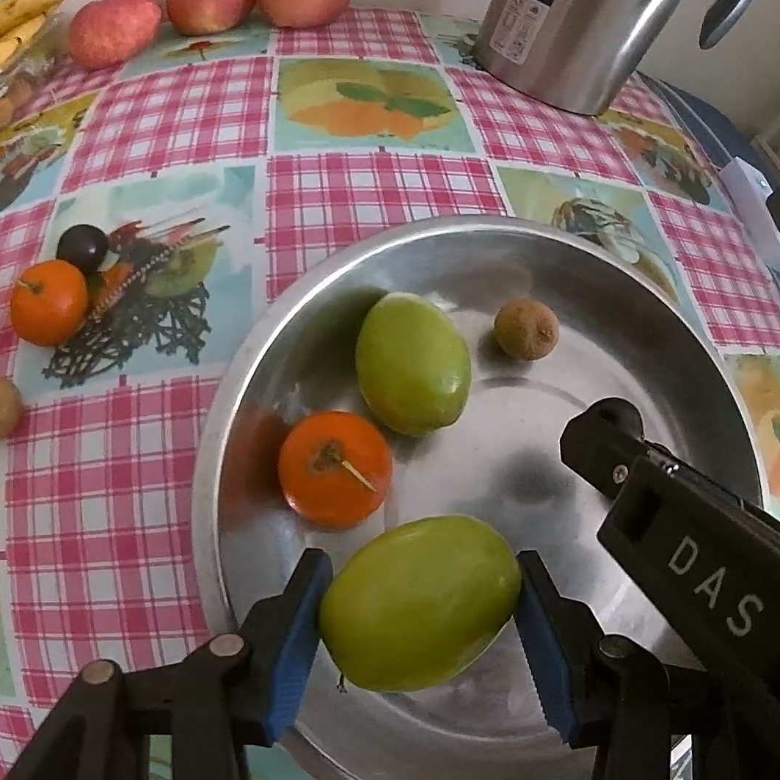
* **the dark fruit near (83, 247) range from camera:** 14.4 centimeters
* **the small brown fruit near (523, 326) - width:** 2.6 centimeters
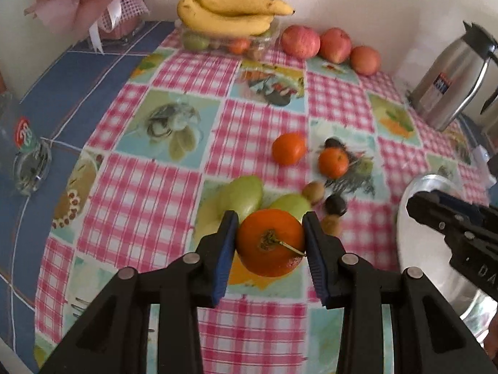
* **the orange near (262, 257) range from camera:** 9.9 centimeters
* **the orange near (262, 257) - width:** 3.4 centimeters
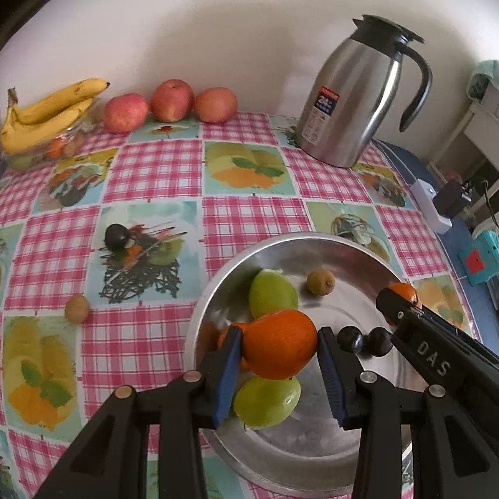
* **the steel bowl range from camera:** 14.9 centimeters
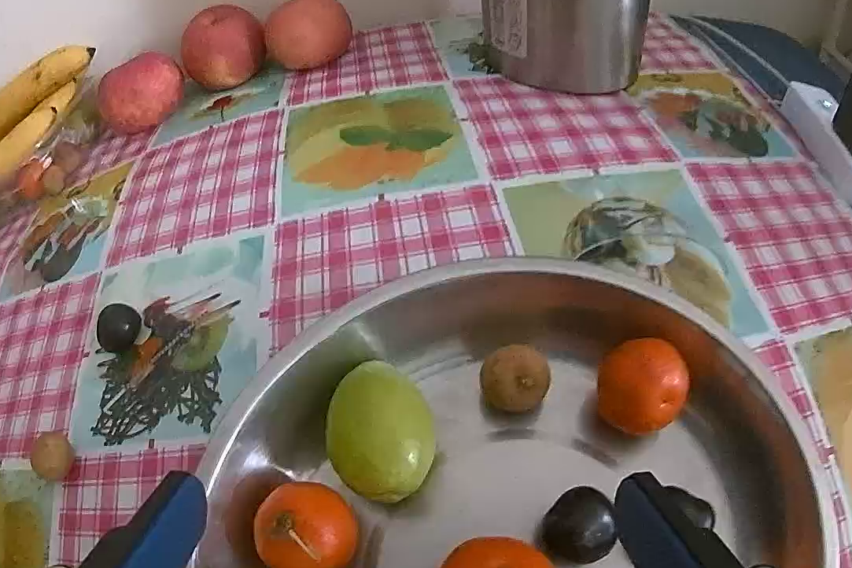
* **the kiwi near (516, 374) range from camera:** 17.3 centimeters
